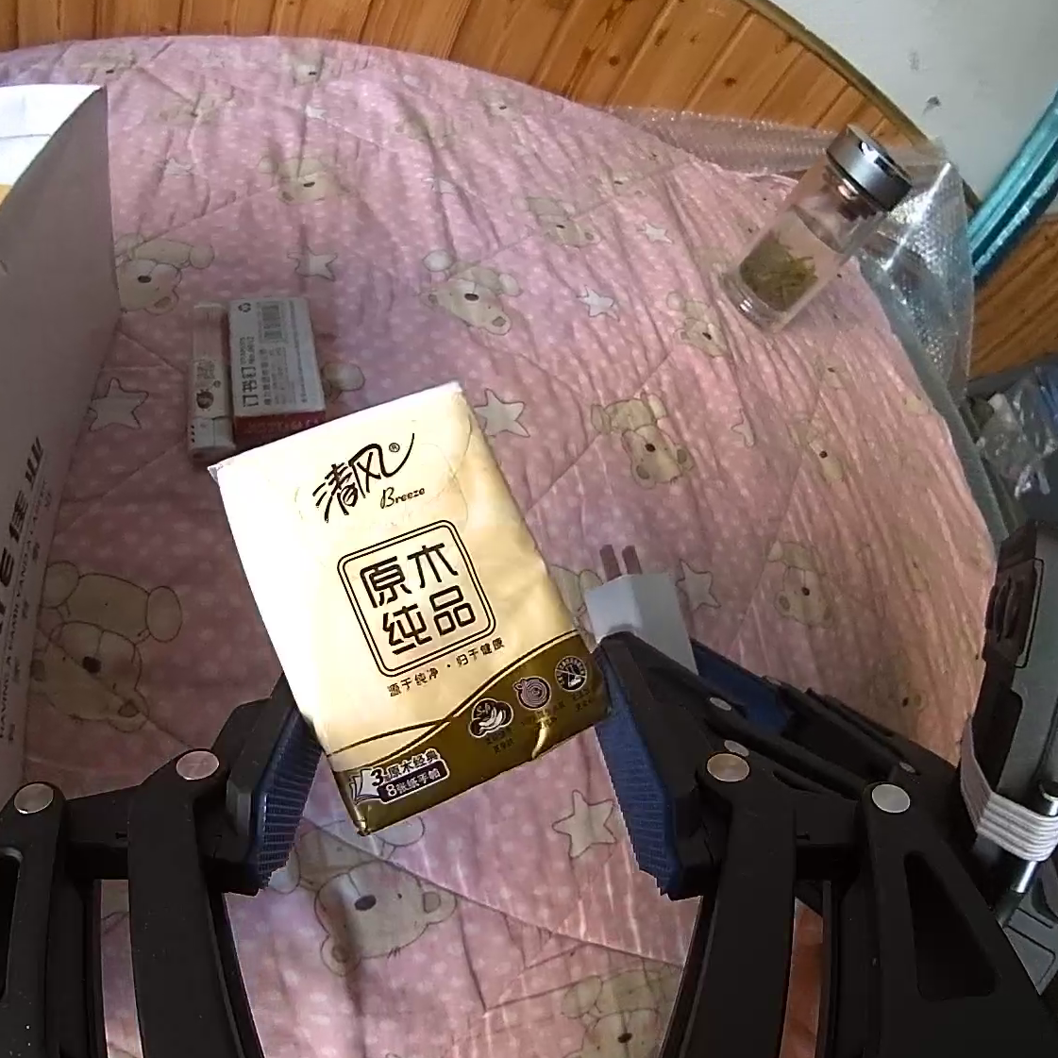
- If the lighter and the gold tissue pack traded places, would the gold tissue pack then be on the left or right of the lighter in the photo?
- left
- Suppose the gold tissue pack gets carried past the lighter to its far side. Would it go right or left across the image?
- left
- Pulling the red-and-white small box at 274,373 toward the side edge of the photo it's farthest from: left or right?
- right
